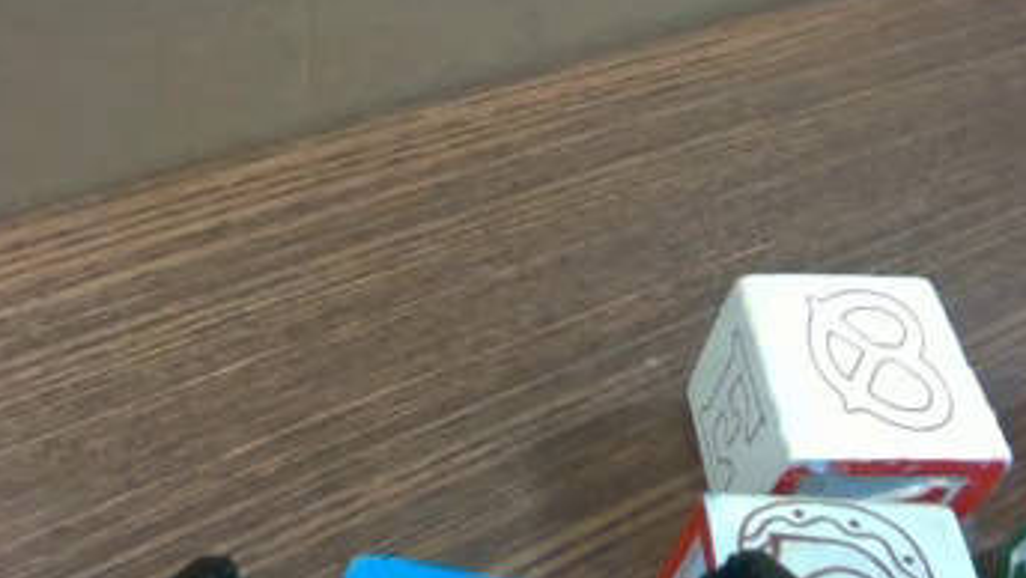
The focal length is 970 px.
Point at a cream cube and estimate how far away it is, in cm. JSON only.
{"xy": [836, 400], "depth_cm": 13.0}
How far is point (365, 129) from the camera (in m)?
0.210
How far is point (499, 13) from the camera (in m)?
0.218
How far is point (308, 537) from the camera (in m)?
0.144
